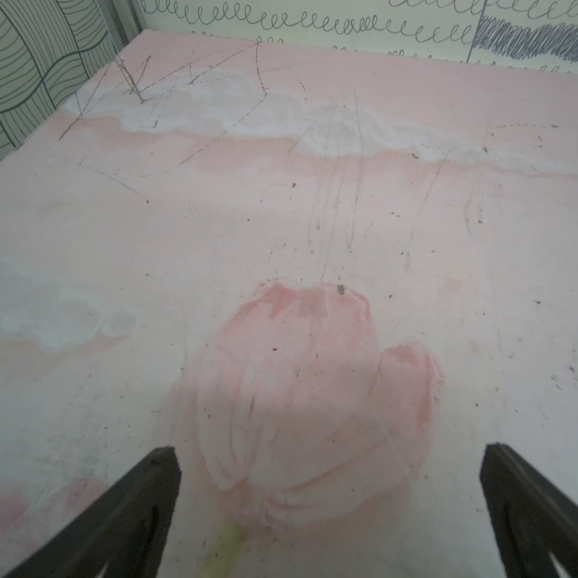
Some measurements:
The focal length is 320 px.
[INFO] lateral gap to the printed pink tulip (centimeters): left by 1.2
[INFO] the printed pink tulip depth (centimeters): 15.0
